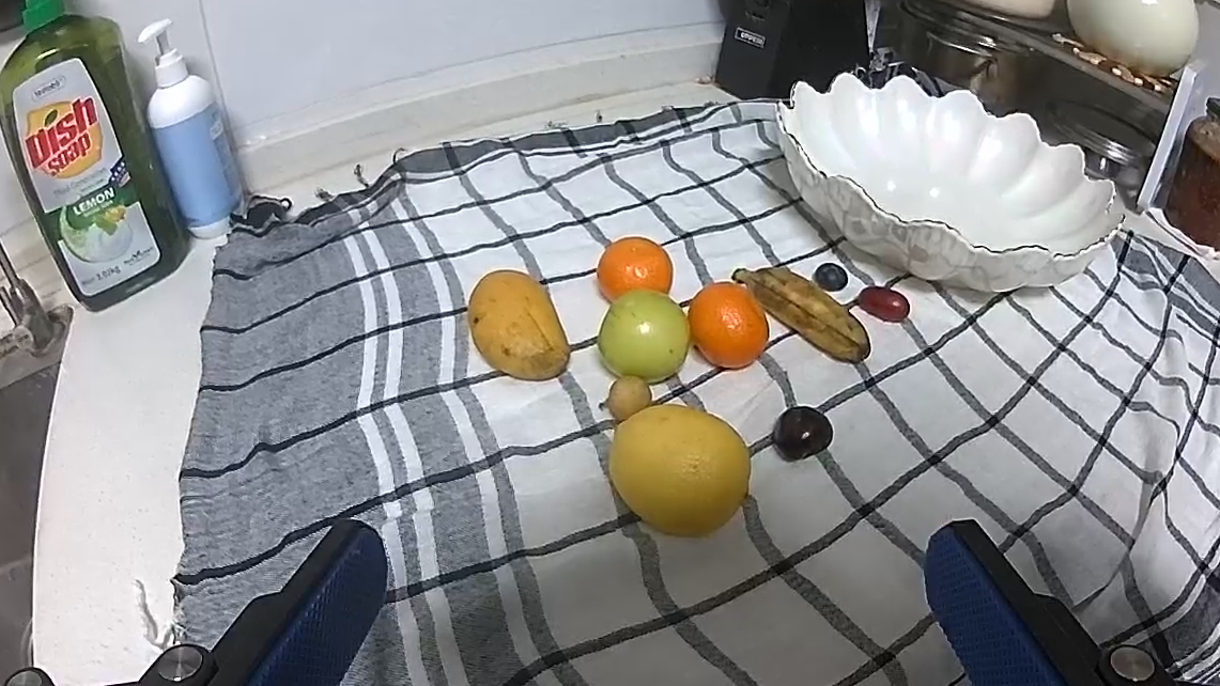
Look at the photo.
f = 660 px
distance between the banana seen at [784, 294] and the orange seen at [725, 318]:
5.8 centimetres
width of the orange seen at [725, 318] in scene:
4.2 centimetres
